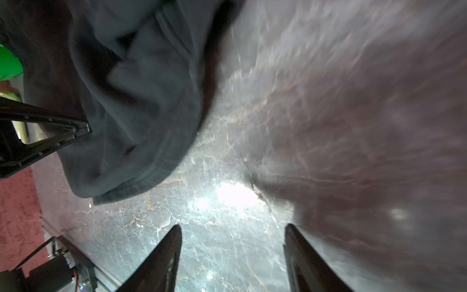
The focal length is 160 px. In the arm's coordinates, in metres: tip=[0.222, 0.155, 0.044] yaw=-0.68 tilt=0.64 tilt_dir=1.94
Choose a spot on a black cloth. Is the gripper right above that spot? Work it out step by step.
Black cloth: at (111, 57)
Where the gripper would land: (251, 209)
Gap right in the image ≈ -0.128 m
Gap up in the image ≈ 0.111 m
Image right, in the arm's axes = (cos(yaw), sin(yaw)) = (cos(-0.68), sin(-0.68)) = (0.778, -0.629)
Image up, in the arm's axes = (-sin(yaw), cos(yaw)) = (0.629, 0.778)
Move = gap right × image right + gap up × image up = -0.128 × (0.778, -0.629) + 0.111 × (0.629, 0.778) = (-0.030, 0.167) m
Target = tip + move = (0.222, 0.155) + (-0.030, 0.167) = (0.192, 0.322) m
Length of the move = √((-0.030)² + 0.167²) = 0.170 m
Lined up (within 0.02 m)? 0.170 ≥ 0.02, so no
